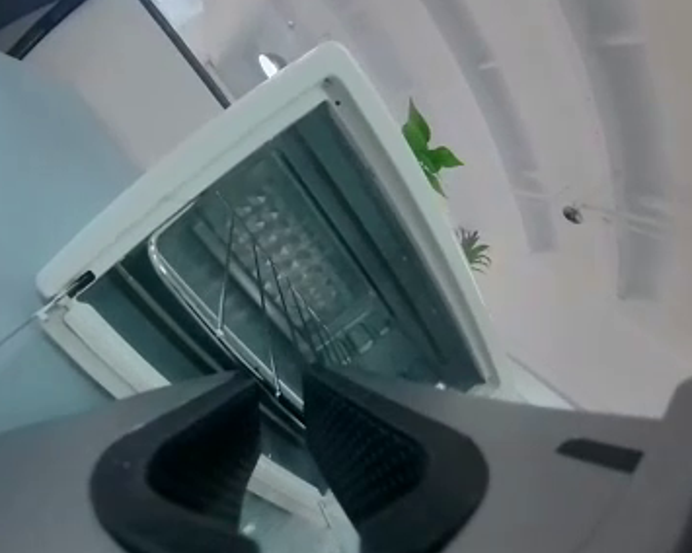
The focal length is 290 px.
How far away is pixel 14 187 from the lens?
14.8 cm

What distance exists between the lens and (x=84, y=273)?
138 millimetres

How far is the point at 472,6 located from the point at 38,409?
141.61 inches

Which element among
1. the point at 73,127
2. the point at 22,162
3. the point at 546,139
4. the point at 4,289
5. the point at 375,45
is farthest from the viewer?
the point at 375,45

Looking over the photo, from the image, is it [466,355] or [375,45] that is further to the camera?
[375,45]

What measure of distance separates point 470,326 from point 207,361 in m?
0.235

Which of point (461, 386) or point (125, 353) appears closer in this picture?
point (125, 353)

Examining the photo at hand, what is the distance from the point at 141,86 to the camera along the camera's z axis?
16.47 inches

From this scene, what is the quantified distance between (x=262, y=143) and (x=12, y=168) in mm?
257

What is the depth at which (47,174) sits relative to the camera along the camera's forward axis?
200mm

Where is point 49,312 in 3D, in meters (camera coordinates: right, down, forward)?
(-0.171, 0.031, 0.123)

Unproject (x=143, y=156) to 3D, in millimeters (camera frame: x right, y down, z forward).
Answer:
(-410, -238, 474)

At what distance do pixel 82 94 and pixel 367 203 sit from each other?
64.3 cm

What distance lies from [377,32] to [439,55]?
89.5 centimetres

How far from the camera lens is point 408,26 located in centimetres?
273.3

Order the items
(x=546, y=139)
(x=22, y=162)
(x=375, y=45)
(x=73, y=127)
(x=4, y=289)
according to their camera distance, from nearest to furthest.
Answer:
1. (x=4, y=289)
2. (x=22, y=162)
3. (x=73, y=127)
4. (x=546, y=139)
5. (x=375, y=45)

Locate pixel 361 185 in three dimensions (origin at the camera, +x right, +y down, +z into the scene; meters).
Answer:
(0.013, -0.065, 0.210)

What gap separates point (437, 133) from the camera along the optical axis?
12.571 ft

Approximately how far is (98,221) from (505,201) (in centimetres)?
452.6

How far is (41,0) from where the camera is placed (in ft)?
0.692

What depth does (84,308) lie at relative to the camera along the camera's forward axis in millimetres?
148

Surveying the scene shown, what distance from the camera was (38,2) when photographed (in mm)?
207

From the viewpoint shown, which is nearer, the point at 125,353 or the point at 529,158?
the point at 125,353
